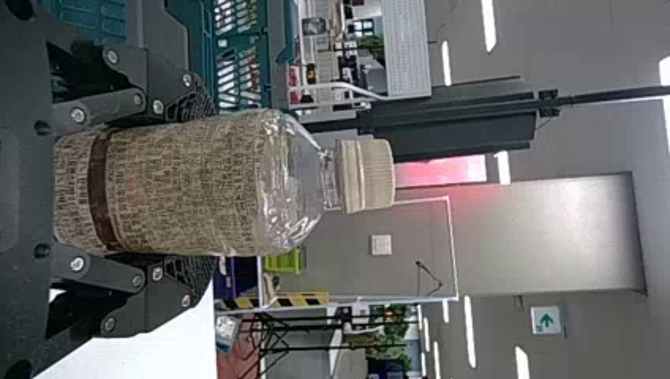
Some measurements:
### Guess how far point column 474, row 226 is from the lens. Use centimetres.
214

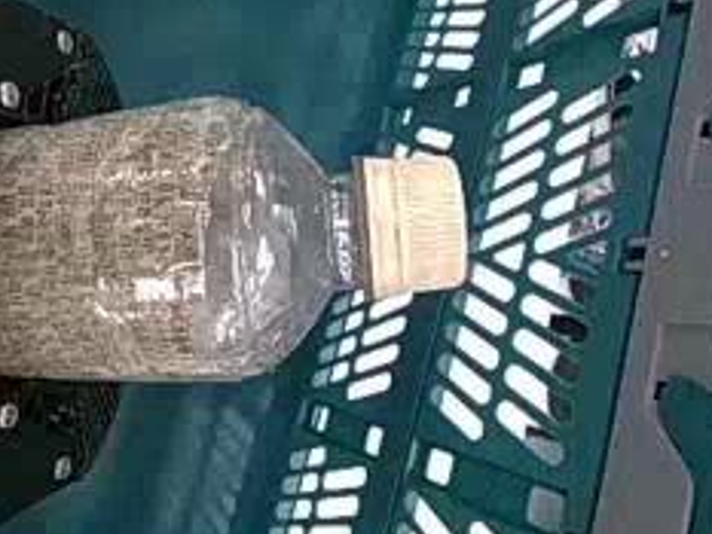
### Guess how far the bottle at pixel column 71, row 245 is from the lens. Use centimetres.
14

